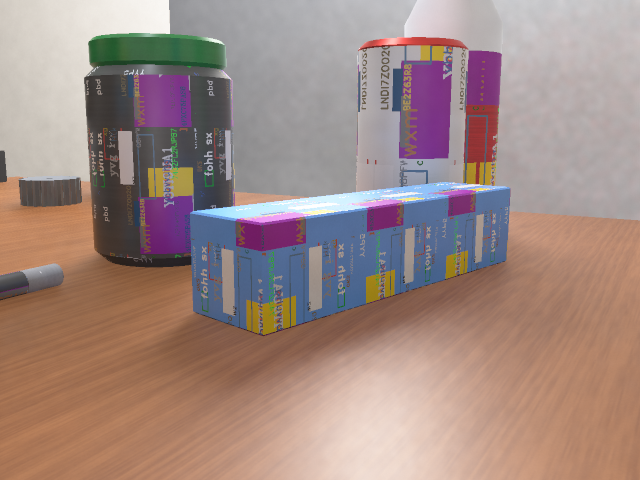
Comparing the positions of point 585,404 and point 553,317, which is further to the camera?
point 553,317

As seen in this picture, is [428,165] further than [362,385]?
Yes

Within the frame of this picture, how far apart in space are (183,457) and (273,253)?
94 millimetres

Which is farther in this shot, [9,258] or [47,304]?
[9,258]

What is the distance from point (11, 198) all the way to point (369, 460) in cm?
58.6

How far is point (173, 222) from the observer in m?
0.33

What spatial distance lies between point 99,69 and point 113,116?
27 millimetres

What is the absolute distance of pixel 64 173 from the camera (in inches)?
143.16

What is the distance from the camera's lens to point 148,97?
31.9 cm

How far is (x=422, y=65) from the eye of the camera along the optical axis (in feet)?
1.19

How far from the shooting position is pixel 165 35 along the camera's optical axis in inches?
12.55

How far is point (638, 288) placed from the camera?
0.30 meters

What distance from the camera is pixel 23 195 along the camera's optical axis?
1.899 feet

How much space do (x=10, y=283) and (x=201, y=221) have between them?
0.09 m

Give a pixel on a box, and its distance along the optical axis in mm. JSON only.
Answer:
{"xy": [340, 250], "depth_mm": 255}

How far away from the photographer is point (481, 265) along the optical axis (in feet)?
1.11

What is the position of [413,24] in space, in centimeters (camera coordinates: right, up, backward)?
(6.3, 14.4, -43.4)

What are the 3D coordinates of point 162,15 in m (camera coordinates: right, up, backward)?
(-0.813, 1.159, -3.349)

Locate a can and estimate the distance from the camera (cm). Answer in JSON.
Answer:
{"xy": [410, 112], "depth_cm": 36.7}
